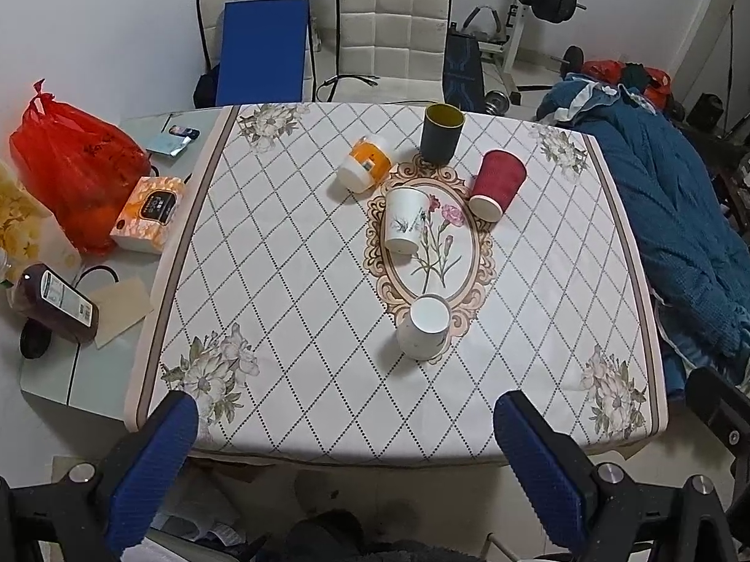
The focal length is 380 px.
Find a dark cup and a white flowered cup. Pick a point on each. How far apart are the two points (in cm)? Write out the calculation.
Dark cup: pixel (443, 132), depth ≈ 60.6 cm
White flowered cup: pixel (406, 219), depth ≈ 55.9 cm
Difference across the image ≈ 18.4 cm
Depth difference = 60.6 - 55.9 = 4.7 cm
Straight-line distance = √(difference across the image² + depth difference²) = √(18.4² + 4.7²) = 19.0 cm
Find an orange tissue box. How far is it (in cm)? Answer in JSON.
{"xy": [149, 214], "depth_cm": 58.1}
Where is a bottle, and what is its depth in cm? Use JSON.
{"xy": [56, 300], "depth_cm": 43.4}
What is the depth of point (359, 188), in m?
0.631
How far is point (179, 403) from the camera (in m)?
0.099
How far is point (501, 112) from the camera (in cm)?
181.3
